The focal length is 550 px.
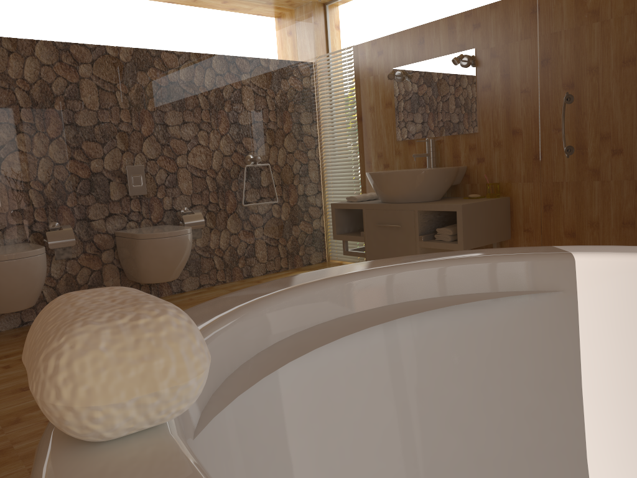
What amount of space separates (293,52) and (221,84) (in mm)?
755

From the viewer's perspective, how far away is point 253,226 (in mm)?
4348

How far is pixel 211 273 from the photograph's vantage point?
4.13 m

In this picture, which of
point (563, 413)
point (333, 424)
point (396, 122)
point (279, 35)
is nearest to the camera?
point (333, 424)

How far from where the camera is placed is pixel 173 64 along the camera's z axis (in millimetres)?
3852

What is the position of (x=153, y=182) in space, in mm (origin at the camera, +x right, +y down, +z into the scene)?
(-1139, -388, 3804)

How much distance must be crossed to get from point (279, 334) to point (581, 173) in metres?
2.19

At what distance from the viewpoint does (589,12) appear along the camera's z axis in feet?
7.72

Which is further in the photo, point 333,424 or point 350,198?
point 350,198

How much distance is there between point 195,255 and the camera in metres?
4.04

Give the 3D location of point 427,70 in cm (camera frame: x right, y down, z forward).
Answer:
(75, -116, 378)

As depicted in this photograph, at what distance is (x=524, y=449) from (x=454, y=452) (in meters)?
0.11

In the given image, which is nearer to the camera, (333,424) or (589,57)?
(333,424)

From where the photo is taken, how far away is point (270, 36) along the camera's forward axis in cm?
435

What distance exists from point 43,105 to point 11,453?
7.45ft

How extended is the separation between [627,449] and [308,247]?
3967mm

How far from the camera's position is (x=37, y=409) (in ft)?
6.90

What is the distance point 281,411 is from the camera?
0.65 m

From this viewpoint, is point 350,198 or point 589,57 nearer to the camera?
point 589,57

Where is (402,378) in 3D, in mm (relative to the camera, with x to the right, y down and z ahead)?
(121, 201, 796)

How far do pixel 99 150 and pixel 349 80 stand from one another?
197 cm

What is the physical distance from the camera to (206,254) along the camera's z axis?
4099 mm

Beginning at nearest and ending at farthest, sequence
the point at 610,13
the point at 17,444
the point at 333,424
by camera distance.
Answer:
1. the point at 333,424
2. the point at 17,444
3. the point at 610,13
